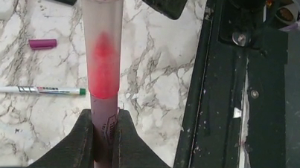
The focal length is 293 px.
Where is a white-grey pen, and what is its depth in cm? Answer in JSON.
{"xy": [37, 89], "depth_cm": 40.9}
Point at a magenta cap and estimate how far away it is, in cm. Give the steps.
Position in the image: (42, 44)
Opposite edges: (29, 44), (57, 43)
Apparent size = sqrt((57 - 29)^2 + (44 - 43)^2) = 28 px
Actual size: about 4.1 cm
Depth = focal length * actual size / apparent size = 293 * 4.1 / 28 = 42.9 cm
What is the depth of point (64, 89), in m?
0.413
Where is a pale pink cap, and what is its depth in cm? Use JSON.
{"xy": [101, 24], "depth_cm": 9.5}
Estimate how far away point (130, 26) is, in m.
0.480
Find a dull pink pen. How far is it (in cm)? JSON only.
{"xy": [102, 110], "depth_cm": 11.6}
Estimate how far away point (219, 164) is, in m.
0.385
